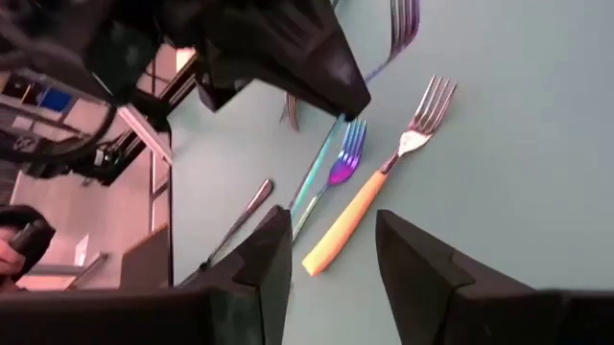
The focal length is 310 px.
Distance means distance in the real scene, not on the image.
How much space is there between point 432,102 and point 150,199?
2487 mm

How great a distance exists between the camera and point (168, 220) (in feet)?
1.61

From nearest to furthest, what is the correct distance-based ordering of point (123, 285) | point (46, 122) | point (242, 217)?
point (242, 217) < point (123, 285) < point (46, 122)

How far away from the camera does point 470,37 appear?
0.843 ft

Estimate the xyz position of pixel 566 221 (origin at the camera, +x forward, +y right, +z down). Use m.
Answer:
(0.186, 0.158, 0.030)

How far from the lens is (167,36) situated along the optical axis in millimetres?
144

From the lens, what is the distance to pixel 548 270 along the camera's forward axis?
0.18 metres

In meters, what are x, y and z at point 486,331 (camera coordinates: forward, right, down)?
(0.052, 0.031, 0.027)

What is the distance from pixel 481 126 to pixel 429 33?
0.11 m

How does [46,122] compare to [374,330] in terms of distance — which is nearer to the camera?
[374,330]

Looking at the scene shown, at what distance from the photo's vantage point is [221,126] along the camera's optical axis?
471 mm

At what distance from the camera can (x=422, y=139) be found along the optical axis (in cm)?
25.9

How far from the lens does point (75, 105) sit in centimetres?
347.8

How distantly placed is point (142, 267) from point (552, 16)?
7.787 feet

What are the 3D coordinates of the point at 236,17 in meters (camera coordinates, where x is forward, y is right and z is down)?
(0.137, -0.030, -0.068)

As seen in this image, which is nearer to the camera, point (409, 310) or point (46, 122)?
point (409, 310)

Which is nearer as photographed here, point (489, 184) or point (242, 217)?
point (489, 184)

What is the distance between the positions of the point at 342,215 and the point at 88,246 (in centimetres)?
338.5

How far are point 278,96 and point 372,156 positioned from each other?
17.2 centimetres

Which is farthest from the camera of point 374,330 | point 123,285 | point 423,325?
point 123,285

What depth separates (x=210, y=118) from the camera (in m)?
0.50

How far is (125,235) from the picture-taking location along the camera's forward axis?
2.47 m

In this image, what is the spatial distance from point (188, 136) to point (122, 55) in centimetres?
41.8
